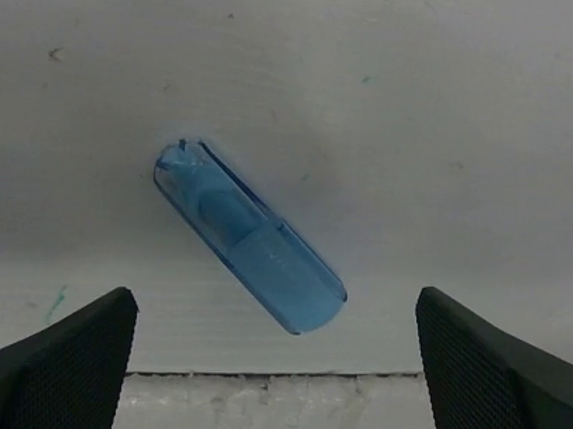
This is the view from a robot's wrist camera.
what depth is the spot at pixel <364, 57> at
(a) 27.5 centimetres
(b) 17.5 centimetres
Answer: b
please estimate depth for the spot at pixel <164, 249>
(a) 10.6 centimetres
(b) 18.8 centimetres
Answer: b
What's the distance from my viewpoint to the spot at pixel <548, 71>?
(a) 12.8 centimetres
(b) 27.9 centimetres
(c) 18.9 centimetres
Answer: c
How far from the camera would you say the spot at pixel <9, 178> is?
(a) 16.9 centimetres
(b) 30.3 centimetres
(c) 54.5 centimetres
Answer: a
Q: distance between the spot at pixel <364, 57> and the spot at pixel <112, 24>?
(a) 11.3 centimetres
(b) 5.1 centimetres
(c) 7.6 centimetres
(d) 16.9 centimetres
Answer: c
